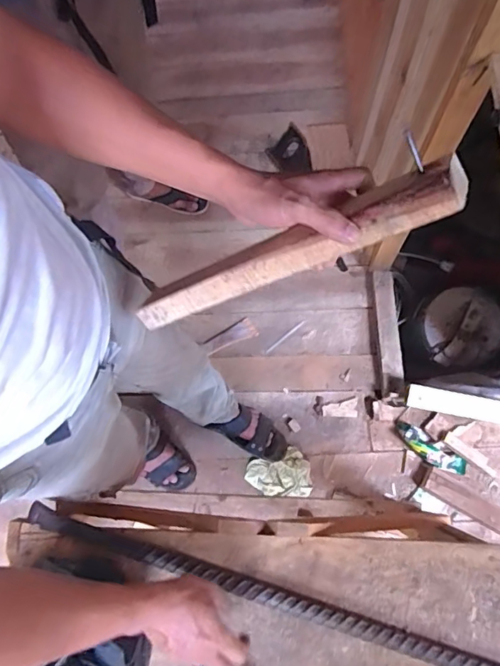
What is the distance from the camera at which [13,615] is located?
40.4cm

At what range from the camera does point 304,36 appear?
169.6 centimetres

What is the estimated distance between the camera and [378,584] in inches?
26.29

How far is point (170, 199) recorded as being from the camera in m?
1.514

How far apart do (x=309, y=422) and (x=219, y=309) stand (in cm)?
38.7

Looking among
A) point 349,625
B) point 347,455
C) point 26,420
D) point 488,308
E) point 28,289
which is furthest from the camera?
point 488,308

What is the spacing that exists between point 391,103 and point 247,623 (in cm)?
102.8

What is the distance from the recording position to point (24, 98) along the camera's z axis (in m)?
0.377

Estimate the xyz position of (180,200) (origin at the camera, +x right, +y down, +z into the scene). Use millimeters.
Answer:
(-209, -395, 1511)

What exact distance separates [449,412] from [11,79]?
1185mm

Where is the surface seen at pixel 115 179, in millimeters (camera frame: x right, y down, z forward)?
(-397, -453, 1495)

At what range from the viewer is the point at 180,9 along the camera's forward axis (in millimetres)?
1789

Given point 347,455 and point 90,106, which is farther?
point 347,455

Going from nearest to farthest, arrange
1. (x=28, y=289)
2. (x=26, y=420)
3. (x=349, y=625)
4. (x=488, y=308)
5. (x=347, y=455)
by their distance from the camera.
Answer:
(x=28, y=289)
(x=26, y=420)
(x=349, y=625)
(x=347, y=455)
(x=488, y=308)

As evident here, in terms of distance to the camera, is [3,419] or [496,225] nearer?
[3,419]

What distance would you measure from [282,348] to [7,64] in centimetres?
112.2

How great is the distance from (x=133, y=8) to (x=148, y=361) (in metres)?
1.458

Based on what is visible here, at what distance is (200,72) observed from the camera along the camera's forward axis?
5.720 feet

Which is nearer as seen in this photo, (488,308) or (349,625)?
(349,625)

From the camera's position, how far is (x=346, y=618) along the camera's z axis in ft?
2.109

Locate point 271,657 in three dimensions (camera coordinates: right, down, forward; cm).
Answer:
(2.8, 41.7, 65.2)

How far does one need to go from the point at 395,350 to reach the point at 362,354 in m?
0.088

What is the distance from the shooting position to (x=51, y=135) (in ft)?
1.329
